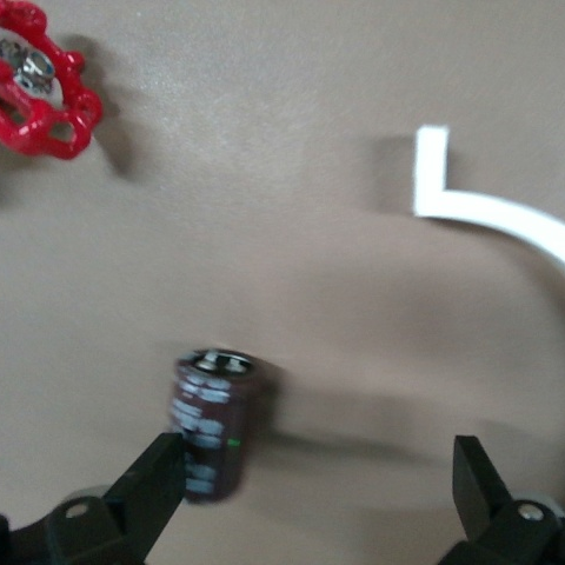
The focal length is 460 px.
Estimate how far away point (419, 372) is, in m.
0.17
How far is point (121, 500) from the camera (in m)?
0.11
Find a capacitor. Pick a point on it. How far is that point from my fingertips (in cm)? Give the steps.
Where the fingertips would meet: at (318, 460), depth ≈ 16.4 cm
Capacitor: at (214, 425), depth ≈ 14.3 cm
Forward = object depth - fingertip depth = 14.3 - 16.4 = -2.1 cm
Right of the fingertips ≈ -3.1 cm
Down from the fingertips ≈ -1.9 cm
Straight-line distance = sqrt(forward^2 + right^2 + down^2) = sqrt((-2.1)^2 + (-3.1)^2 + (-1.9)^2) = 4.2 cm
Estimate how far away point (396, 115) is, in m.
0.15
